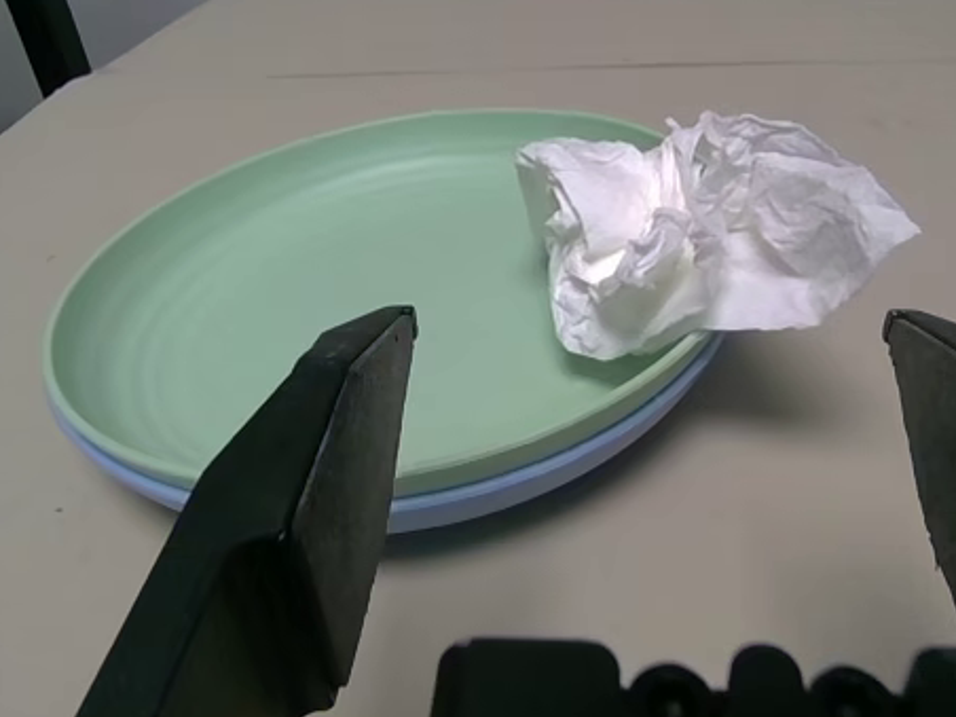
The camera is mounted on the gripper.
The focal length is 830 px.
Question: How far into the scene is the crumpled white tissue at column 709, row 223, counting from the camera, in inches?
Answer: Roughly 6.6 inches from the viewpoint.

